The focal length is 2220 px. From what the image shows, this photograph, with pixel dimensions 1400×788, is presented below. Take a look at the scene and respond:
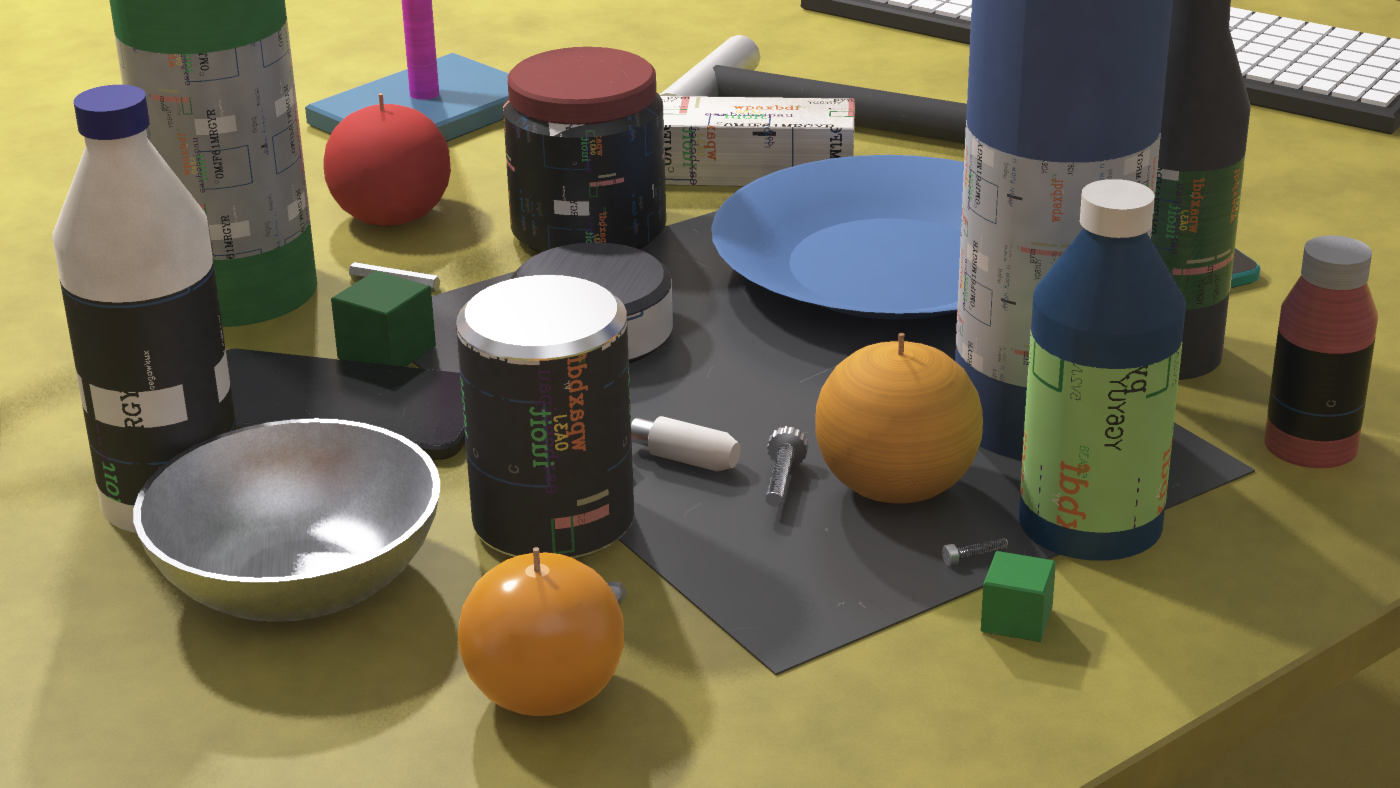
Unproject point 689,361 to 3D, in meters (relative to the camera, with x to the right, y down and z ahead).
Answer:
(-0.005, -0.017, 1.147)

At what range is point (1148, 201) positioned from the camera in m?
0.923

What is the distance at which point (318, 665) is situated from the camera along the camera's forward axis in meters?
0.928

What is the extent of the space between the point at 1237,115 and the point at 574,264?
1.135 feet

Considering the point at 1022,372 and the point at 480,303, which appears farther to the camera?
the point at 1022,372

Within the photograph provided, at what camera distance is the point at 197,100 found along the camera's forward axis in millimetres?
1127

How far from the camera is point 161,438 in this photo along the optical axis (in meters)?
0.992

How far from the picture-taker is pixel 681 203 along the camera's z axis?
1317 millimetres

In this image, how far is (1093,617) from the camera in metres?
0.948

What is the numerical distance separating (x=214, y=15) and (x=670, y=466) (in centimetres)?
32.3

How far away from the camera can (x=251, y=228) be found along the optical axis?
3.832 ft

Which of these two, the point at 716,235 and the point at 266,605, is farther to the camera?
the point at 716,235

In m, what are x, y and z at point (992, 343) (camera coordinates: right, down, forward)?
(0.136, -0.024, 1.037)

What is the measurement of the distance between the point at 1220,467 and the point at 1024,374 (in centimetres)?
10.5

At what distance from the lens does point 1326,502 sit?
102.3cm

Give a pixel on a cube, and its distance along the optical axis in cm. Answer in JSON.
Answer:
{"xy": [384, 320], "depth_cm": 112.3}

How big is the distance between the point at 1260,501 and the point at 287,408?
0.469 m

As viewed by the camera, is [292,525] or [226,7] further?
[226,7]
